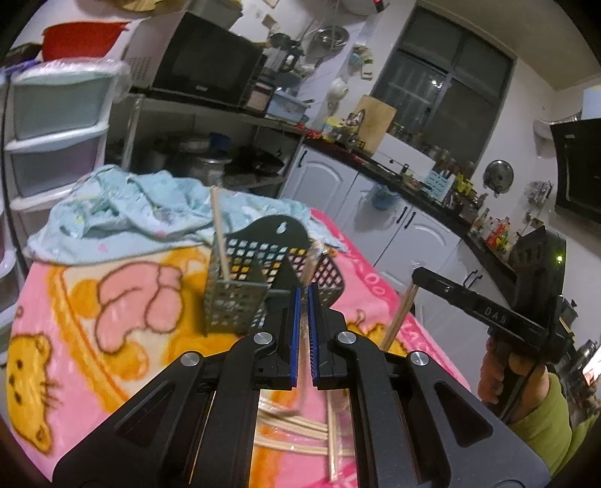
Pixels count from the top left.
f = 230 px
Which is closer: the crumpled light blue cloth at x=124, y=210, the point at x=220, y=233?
point at x=220, y=233
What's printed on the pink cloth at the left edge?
A yellow cartoon animal
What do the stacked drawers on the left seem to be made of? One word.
Plastic
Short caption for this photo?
Robot gripper in a cluttered kitchen
